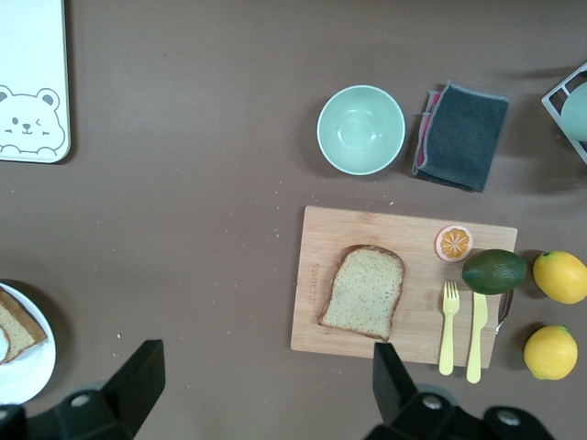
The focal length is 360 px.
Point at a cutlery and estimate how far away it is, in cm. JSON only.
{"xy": [451, 304], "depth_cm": 54.9}
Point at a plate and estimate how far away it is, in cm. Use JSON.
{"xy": [25, 376], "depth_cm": 59.3}
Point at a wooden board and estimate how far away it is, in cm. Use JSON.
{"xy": [331, 229], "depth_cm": 54.6}
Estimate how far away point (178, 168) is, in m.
0.55
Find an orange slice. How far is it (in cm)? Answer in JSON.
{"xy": [453, 243], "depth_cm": 53.9}
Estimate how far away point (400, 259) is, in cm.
53.4
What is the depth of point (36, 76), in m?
0.53
